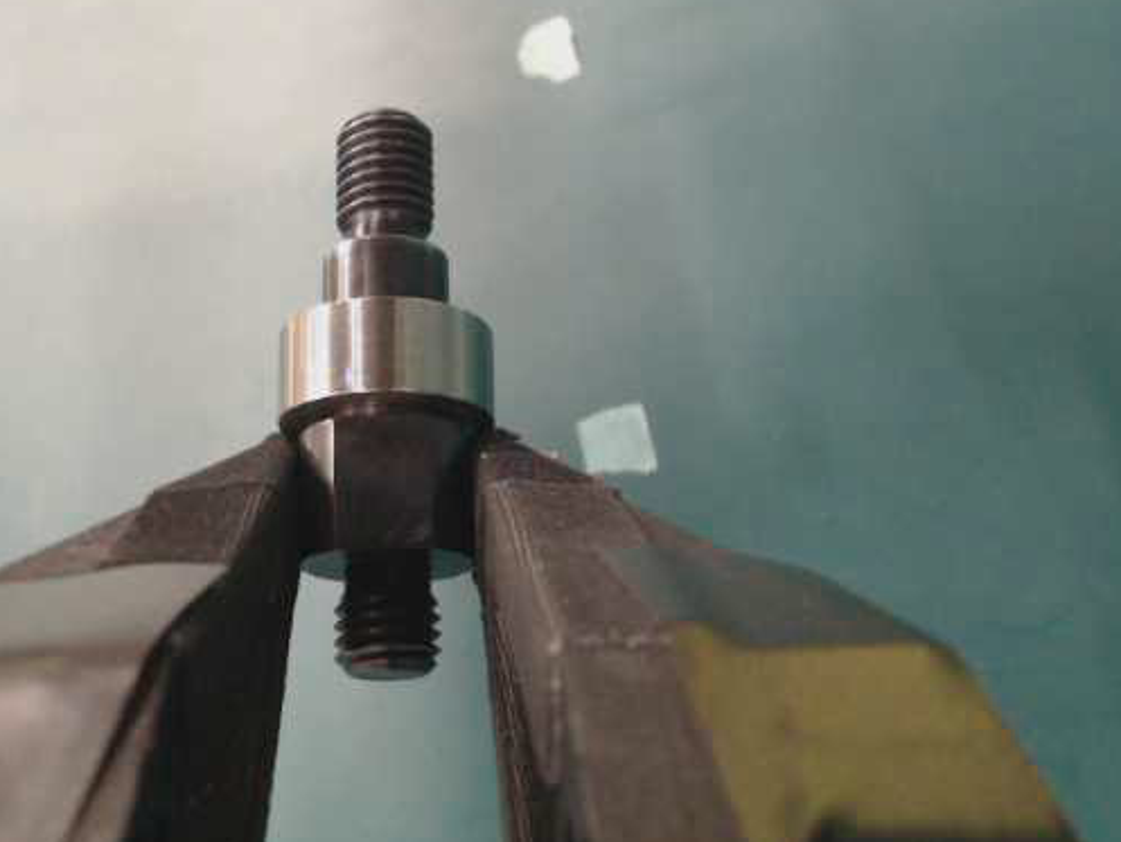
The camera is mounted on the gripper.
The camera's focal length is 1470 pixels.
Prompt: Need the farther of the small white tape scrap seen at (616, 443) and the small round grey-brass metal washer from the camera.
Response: small white tape scrap

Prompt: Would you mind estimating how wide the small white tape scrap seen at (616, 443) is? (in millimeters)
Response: 11

